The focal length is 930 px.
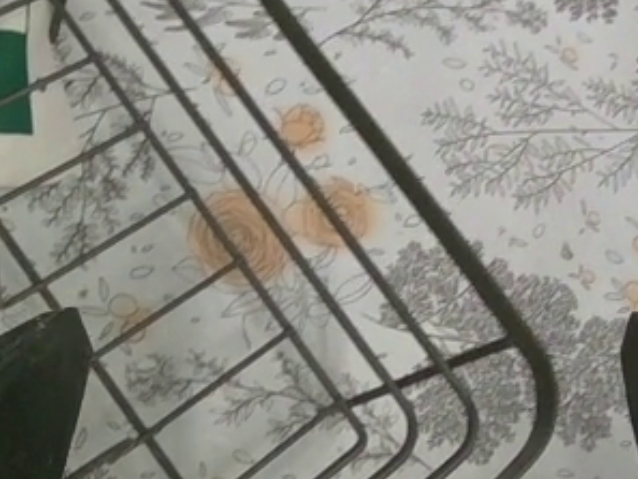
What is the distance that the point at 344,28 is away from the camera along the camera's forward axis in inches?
15.72

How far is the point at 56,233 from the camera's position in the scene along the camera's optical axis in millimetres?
333

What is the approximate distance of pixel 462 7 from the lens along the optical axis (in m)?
0.42

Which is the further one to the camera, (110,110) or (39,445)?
(110,110)

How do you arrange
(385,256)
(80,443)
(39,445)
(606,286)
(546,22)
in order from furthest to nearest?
(546,22) → (606,286) → (385,256) → (80,443) → (39,445)

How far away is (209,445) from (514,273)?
14.6 centimetres

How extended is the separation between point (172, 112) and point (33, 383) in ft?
0.80

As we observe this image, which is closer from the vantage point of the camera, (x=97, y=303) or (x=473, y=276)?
(x=473, y=276)

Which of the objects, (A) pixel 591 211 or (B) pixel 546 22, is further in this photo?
(B) pixel 546 22

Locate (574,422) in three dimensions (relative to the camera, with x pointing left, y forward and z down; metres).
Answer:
(-0.104, 0.373, 0.074)

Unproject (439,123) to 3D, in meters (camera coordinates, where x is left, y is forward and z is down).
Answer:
(-0.052, 0.398, -0.050)

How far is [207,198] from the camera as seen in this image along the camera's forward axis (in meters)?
0.35

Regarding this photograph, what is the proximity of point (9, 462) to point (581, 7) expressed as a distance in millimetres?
393

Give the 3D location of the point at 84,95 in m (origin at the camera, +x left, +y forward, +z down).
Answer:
(0.088, 0.352, -0.054)

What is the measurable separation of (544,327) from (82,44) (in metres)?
0.21

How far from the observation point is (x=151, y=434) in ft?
1.04

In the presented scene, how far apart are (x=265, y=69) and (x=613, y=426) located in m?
0.21

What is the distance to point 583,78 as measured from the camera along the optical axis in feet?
1.42

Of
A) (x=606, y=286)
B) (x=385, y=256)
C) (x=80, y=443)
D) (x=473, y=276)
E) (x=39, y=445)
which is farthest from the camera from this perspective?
(x=606, y=286)

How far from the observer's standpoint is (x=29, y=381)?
0.13 meters

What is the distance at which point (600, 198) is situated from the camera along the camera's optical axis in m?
0.41

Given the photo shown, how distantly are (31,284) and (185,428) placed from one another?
0.240 feet

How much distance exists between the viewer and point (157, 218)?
0.34 meters
